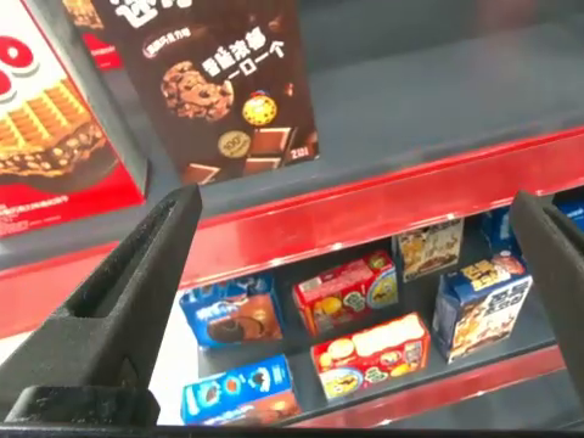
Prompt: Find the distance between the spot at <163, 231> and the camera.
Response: Around 10.4 cm.

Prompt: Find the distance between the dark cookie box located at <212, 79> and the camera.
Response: Around 19.3 cm.

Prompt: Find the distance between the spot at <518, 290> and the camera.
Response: Around 42.2 cm.

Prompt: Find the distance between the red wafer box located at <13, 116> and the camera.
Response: Around 18.9 cm.

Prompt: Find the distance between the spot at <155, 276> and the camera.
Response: Around 9.7 cm.

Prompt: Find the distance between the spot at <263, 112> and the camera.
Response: Around 21.0 cm.

